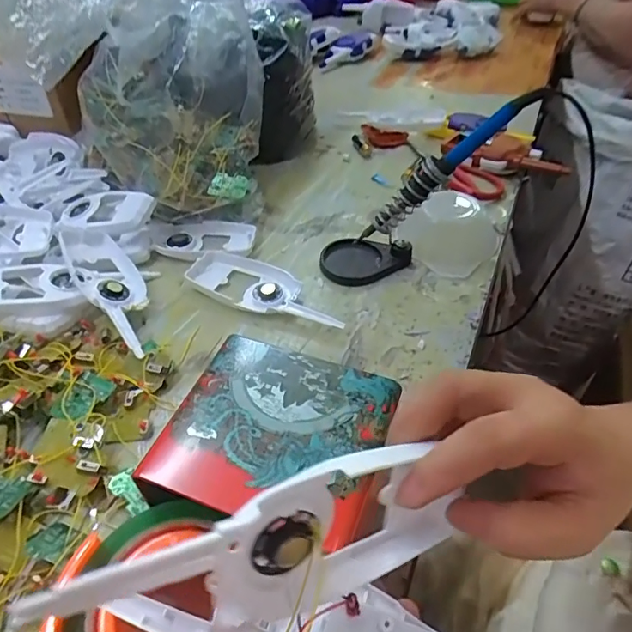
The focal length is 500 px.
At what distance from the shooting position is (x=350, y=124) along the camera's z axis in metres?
0.77

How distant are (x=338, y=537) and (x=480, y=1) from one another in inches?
52.06

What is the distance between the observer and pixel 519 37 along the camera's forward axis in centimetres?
105.8

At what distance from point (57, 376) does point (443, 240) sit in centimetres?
38.4

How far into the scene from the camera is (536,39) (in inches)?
41.68

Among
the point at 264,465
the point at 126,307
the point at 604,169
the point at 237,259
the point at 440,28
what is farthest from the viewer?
the point at 440,28

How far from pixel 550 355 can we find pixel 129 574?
3.397 feet

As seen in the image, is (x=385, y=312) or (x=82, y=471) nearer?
(x=82, y=471)

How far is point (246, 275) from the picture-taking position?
1.674 feet

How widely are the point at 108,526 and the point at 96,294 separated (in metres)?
0.21

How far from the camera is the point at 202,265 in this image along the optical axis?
0.51m

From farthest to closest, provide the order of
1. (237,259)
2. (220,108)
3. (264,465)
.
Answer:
(220,108), (237,259), (264,465)

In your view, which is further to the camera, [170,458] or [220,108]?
[220,108]

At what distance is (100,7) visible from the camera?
19.33 inches

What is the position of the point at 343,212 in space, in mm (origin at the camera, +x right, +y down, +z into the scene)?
(32, -123, 588)

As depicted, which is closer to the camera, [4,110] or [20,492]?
[20,492]

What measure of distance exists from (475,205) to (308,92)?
0.30 metres

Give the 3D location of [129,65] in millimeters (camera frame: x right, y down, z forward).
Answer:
(-193, -259, 512)

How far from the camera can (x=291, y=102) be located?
66.2 centimetres

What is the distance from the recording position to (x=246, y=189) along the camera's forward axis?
1.869 ft

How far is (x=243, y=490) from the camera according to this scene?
0.25 m

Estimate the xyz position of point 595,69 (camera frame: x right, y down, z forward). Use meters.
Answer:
(0.558, -0.493, 0.990)

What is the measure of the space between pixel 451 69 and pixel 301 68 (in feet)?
1.55
